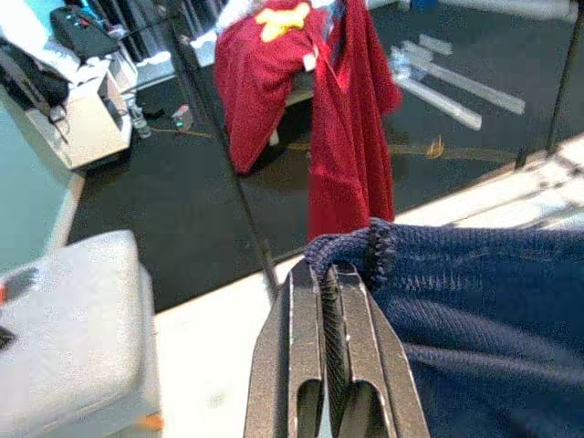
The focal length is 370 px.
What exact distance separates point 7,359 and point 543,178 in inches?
64.20

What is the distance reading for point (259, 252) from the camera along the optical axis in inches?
27.84

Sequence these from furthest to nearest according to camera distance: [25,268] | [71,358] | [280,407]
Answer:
[25,268] → [71,358] → [280,407]

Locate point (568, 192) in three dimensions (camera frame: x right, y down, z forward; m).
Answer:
(0.900, -0.076, 1.223)

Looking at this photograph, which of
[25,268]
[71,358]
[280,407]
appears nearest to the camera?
[280,407]

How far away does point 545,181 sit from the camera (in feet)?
4.195

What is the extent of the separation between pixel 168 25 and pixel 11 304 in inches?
33.41

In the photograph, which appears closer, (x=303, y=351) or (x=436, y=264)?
(x=303, y=351)

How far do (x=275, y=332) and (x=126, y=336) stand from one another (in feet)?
2.742

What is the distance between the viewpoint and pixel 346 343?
0.073m

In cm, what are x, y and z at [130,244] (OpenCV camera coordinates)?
(-47.0, 8.1, 103.2)

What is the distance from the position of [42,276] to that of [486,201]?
1.380 metres

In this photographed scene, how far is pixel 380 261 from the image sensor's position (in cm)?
10.3

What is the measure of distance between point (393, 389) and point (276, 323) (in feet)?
0.088

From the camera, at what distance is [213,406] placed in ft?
3.163

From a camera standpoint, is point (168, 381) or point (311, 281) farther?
point (168, 381)

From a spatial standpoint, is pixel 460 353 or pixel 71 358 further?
pixel 71 358

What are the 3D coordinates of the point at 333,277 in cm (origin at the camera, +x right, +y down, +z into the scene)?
(0.9, 1.6, 9.2)

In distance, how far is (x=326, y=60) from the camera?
1.601ft

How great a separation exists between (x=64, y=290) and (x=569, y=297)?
1.056 metres

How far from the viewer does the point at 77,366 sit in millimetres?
745

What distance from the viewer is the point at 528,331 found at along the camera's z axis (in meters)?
0.107

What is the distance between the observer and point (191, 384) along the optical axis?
1024mm
